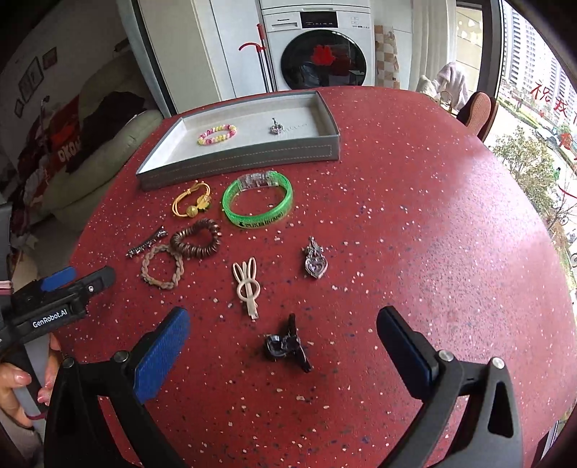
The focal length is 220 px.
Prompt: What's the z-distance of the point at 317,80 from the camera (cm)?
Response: 102.8

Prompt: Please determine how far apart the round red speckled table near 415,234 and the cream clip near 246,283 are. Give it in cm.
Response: 16.1

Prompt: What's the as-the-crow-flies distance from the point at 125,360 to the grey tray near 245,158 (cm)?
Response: 25.0

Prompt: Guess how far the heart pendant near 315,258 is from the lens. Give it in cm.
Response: 18.0

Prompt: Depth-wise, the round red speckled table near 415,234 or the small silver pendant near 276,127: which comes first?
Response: round red speckled table

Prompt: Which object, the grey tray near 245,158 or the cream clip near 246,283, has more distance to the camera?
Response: grey tray

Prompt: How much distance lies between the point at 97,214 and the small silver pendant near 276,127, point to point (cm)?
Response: 35.9

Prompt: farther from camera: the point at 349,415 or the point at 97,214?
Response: point at 97,214

